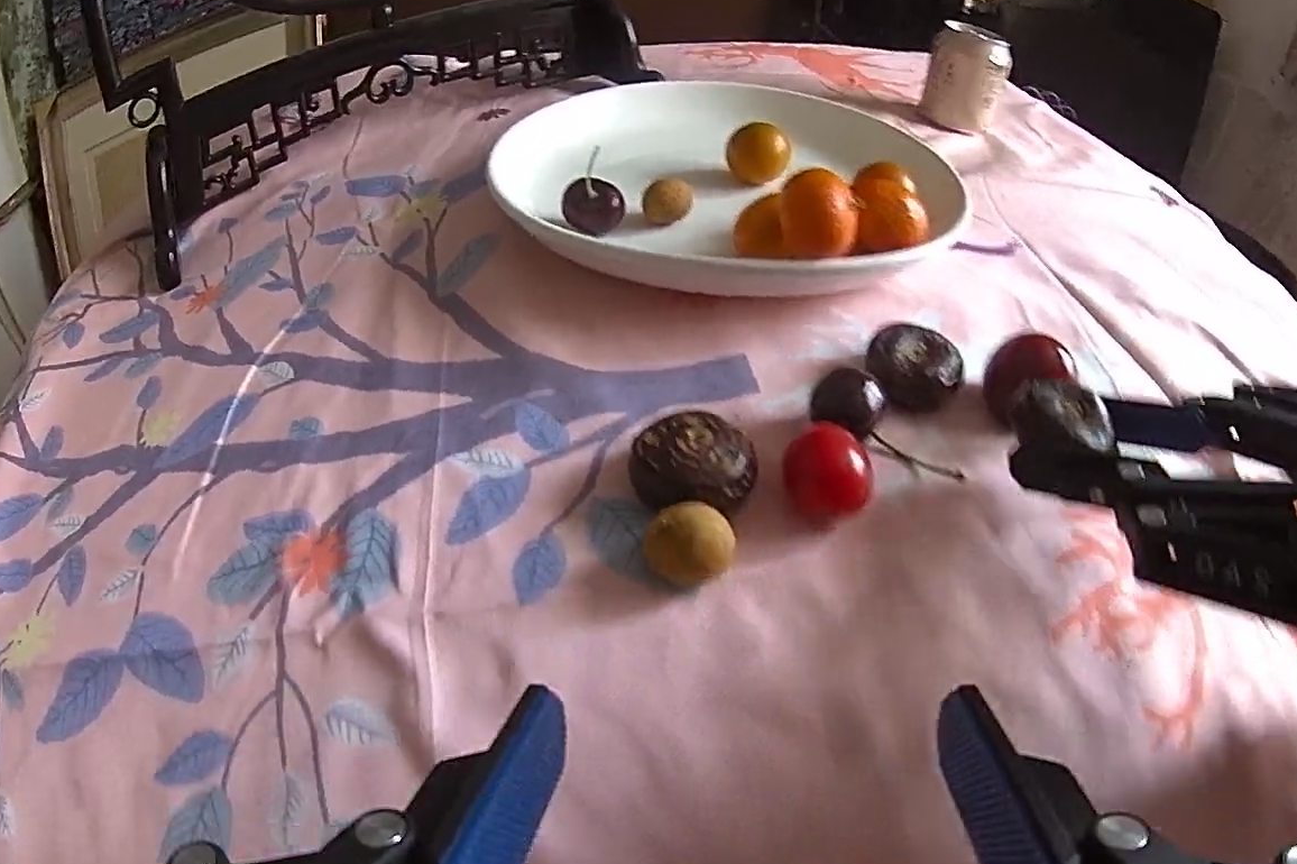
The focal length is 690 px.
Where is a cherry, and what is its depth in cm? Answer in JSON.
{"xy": [826, 469], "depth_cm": 21.3}
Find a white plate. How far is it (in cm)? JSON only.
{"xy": [651, 130], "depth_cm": 38.4}
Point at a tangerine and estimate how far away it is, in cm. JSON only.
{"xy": [819, 216], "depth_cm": 24.5}
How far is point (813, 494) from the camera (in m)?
0.214
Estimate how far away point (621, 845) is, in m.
0.156
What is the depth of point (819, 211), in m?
0.244
